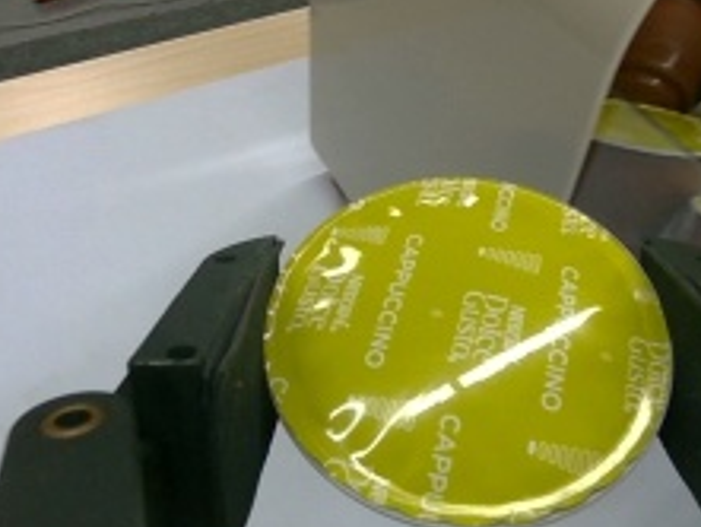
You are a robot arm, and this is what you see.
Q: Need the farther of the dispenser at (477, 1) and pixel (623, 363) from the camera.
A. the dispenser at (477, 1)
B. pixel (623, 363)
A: A. the dispenser at (477, 1)
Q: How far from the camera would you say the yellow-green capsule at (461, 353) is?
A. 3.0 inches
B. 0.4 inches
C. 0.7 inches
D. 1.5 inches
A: A. 3.0 inches
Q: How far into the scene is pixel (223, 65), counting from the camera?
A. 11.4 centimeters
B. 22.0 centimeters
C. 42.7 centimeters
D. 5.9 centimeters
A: C. 42.7 centimeters
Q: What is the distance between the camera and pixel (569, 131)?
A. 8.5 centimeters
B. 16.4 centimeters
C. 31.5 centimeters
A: B. 16.4 centimeters
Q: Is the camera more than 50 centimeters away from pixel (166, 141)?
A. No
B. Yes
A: A. No
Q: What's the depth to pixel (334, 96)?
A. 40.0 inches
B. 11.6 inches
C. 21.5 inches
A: B. 11.6 inches
